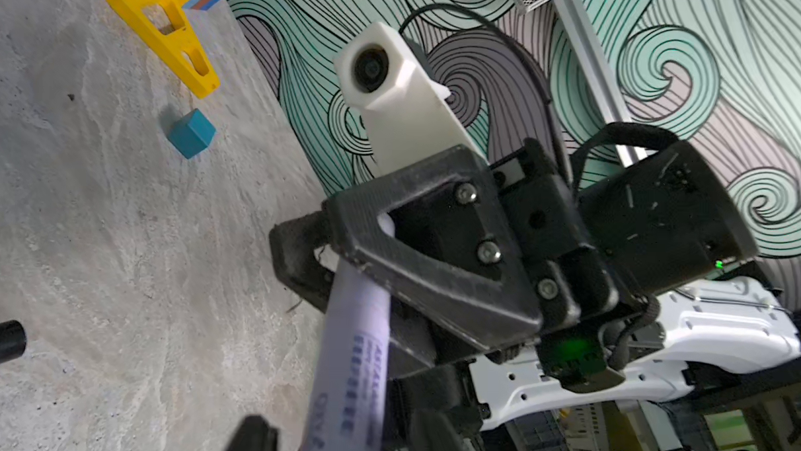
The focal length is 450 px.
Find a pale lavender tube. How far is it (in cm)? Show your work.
Location: (351, 369)
Opposite edges: (311, 393), (385, 396)
Span in pixels = √((385 - 311)² + (396 - 393)²) = 74 px
Physical span ≈ 1.6 cm
Distance from the camera = focal length × physical span / span in pixels = 450 × 1.6 / 74 = 9.7 cm
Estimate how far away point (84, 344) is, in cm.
28.8
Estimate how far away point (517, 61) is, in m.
0.641
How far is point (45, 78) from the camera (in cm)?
33.8
